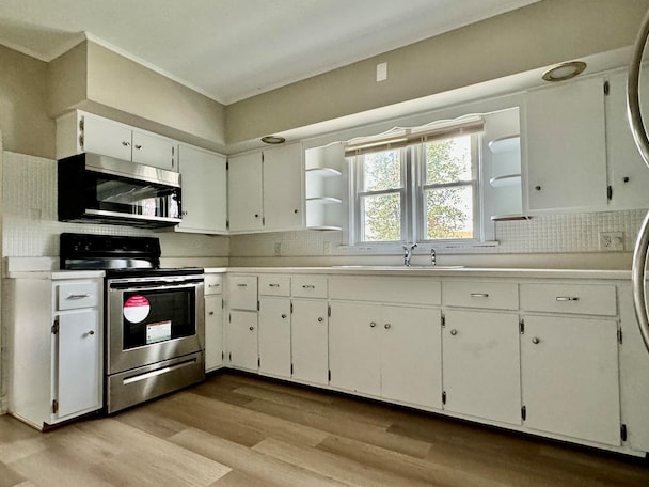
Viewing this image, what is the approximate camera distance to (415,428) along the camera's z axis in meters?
2.23

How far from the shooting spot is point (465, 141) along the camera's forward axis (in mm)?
2985

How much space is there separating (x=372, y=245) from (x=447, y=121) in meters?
1.20

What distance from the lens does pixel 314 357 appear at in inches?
112

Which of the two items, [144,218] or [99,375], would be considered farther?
[144,218]

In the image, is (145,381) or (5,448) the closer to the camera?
(5,448)

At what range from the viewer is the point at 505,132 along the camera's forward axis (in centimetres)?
276

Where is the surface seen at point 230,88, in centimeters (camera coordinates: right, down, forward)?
(-87, -142, 335)

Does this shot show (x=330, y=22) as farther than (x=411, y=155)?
No

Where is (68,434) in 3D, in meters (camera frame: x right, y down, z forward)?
(-1.54, 1.15, 2.17)

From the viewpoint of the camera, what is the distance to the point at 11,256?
2532 millimetres

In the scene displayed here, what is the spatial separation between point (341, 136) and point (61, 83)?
2.17 metres

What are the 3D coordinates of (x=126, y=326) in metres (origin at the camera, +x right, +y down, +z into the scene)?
(-1.42, 0.59, 2.59)

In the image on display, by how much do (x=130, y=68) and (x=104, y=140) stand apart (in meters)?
0.58

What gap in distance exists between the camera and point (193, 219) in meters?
3.50

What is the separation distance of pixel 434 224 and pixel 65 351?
282 cm

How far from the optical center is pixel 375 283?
260 cm

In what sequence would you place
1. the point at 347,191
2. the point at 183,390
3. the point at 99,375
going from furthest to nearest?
the point at 347,191
the point at 183,390
the point at 99,375

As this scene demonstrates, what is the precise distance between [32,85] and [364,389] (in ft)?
11.0

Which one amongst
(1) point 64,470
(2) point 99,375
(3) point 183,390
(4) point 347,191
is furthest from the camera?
(4) point 347,191

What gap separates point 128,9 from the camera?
2.31m

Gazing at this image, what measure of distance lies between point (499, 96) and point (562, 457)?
2235 mm

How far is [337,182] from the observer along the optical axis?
3.56 m
